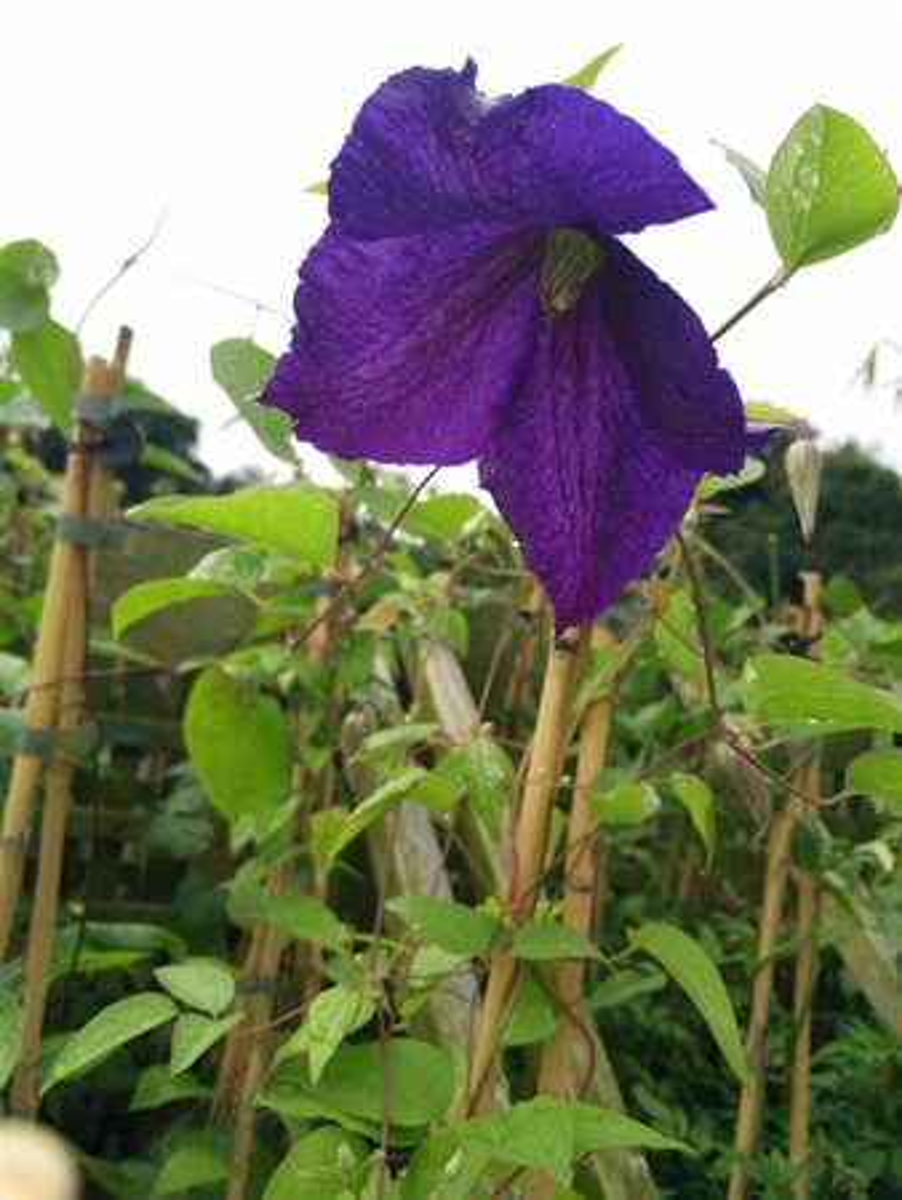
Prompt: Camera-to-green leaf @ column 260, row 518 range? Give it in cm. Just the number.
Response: 48.2

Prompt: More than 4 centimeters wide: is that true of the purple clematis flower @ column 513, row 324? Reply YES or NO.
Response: YES

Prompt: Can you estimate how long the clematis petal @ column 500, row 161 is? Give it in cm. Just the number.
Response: 6.5

